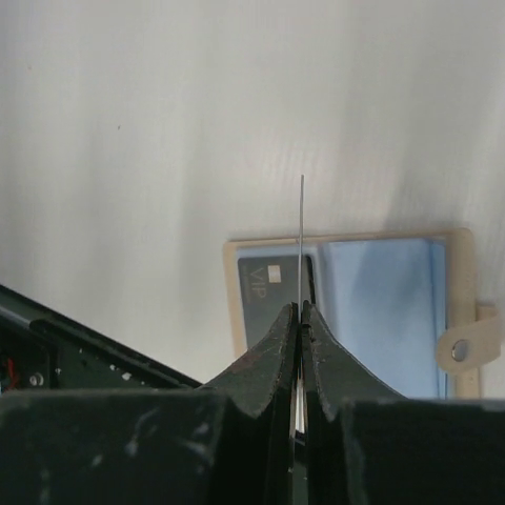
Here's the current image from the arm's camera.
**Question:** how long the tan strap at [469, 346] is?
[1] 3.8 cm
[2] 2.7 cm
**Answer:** [1]

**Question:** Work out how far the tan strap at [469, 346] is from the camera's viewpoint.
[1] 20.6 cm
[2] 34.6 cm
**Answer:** [1]

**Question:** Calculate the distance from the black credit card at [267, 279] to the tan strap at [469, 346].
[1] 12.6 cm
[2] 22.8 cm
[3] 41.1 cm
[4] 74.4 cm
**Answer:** [1]

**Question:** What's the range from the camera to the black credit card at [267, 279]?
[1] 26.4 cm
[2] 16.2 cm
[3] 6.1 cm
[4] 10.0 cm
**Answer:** [1]

